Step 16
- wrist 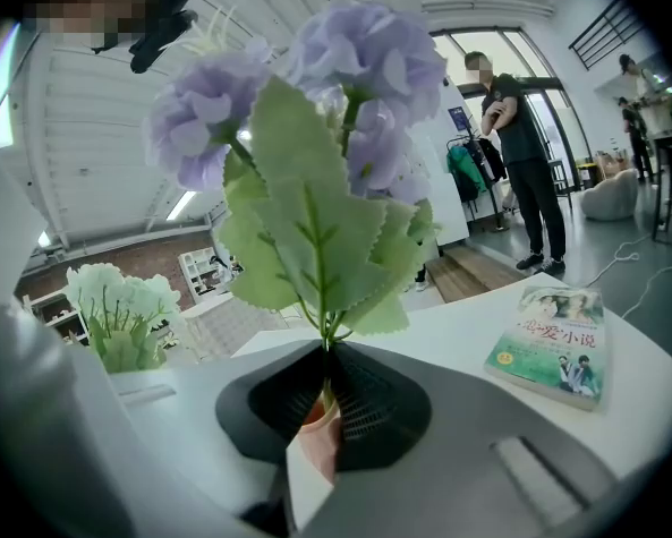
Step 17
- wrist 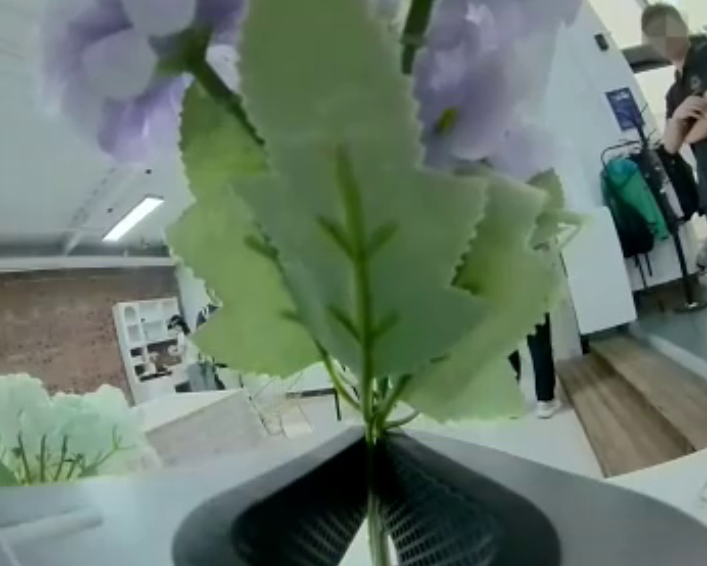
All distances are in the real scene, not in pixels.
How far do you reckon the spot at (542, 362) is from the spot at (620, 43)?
Roughly 3.79 m in a straight line.

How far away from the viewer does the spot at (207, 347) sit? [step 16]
1.09 m.

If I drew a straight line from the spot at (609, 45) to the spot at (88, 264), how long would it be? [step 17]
Just about 7.03 m.

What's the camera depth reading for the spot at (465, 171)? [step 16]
It's 2.15 m away.

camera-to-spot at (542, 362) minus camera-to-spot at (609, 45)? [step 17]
I'd say -0.46 m.

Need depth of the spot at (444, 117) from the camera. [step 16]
2.10 m, roughly.

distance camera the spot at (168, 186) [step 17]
Around 3.30 m.

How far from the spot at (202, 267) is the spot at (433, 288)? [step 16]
It comes to 5.27 m.

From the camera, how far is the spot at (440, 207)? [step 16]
Its depth is about 2.31 m.

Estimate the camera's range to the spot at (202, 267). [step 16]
About 3.99 m from the camera.

